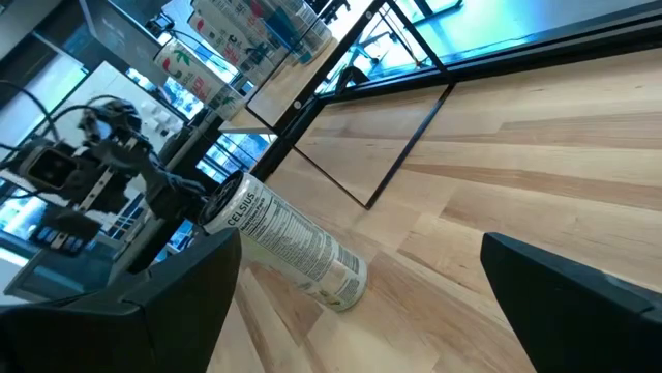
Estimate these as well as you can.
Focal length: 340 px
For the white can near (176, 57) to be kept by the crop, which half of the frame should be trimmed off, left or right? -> right
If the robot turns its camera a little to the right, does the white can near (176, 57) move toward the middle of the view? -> no
